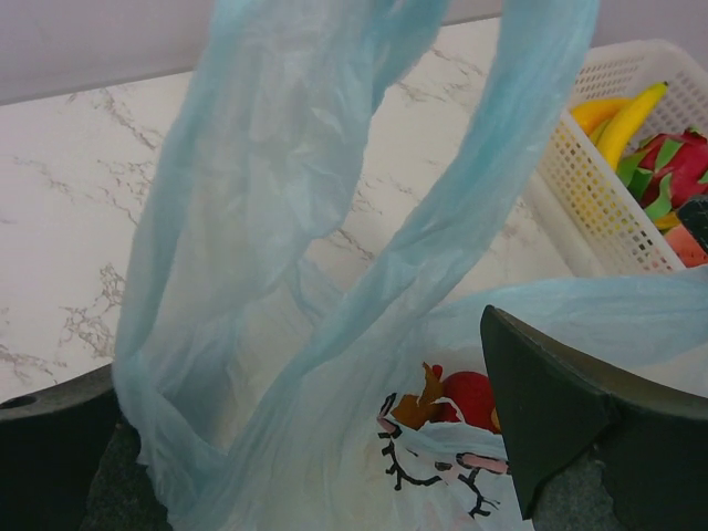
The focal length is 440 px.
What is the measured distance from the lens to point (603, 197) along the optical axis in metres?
0.455

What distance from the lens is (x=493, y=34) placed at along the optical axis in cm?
66.2

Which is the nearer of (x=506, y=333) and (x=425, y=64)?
(x=506, y=333)

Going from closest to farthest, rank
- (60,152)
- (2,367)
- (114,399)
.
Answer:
(114,399) → (2,367) → (60,152)

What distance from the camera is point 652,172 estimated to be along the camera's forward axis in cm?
48.0

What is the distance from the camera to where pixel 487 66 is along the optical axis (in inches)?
24.66

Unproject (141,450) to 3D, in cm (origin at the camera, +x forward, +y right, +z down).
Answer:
(8.7, -4.4, 3.7)

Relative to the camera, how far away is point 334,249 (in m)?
0.462

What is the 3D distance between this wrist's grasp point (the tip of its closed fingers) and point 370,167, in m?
0.389

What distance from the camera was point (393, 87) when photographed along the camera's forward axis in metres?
0.573

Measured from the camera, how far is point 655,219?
18.62 inches

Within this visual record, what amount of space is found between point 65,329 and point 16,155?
0.200 metres

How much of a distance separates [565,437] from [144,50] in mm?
578

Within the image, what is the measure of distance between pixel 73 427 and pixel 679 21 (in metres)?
0.761

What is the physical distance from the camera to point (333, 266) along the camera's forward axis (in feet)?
1.488

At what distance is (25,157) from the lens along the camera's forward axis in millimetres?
438

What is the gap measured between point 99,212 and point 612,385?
18.49 inches

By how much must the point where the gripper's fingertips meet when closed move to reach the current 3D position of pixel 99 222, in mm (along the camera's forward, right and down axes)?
(276, -257, -62)

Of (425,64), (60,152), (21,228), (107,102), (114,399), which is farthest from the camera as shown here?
(425,64)

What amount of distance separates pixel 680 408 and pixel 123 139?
1.738 ft

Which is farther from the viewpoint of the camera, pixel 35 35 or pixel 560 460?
pixel 35 35

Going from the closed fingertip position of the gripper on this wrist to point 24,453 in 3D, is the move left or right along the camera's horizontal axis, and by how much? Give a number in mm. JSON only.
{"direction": "left", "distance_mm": 44}

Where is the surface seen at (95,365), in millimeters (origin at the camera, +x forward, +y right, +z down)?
(373, -230, 86)

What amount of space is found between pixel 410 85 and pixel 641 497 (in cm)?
58.8

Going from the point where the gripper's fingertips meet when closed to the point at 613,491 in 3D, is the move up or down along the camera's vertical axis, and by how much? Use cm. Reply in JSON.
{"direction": "down", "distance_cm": 1.9}

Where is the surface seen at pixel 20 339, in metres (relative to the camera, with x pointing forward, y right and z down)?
(0.370, -0.294, 0.062)

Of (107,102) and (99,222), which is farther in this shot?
(107,102)
